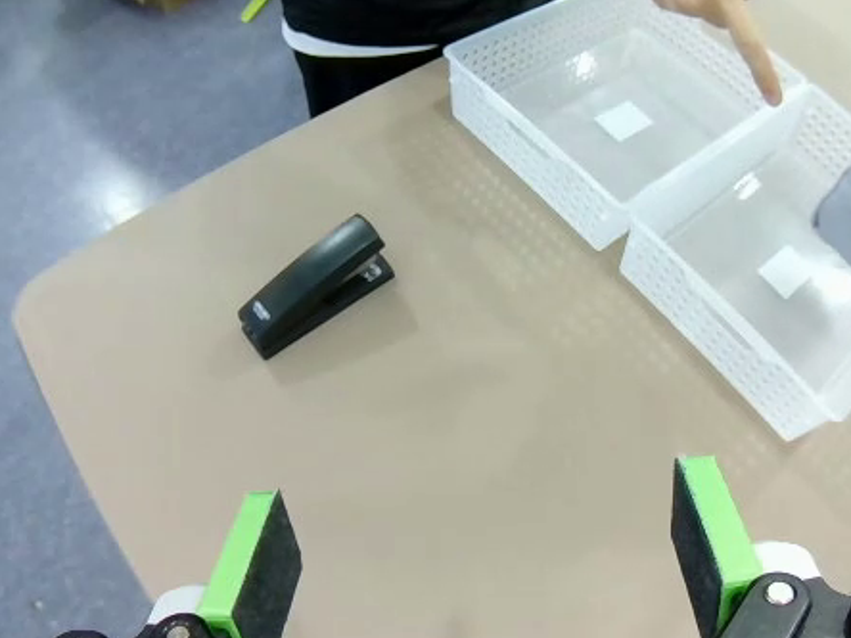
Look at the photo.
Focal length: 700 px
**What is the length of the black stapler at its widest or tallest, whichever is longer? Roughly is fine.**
11 cm.

